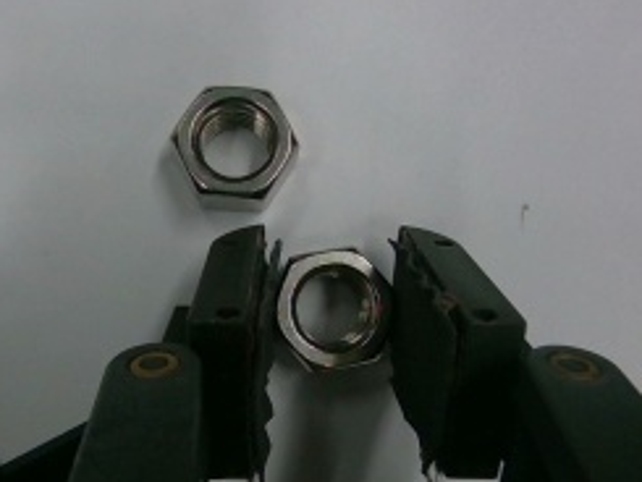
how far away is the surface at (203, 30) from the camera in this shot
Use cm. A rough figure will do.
12 centimetres
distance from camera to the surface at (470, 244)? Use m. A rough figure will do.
0.12 metres
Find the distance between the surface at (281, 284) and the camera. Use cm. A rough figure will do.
9 centimetres
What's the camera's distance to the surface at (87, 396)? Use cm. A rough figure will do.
10 centimetres
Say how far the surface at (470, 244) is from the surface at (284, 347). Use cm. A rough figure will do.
4 centimetres
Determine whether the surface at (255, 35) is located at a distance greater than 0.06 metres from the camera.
Yes
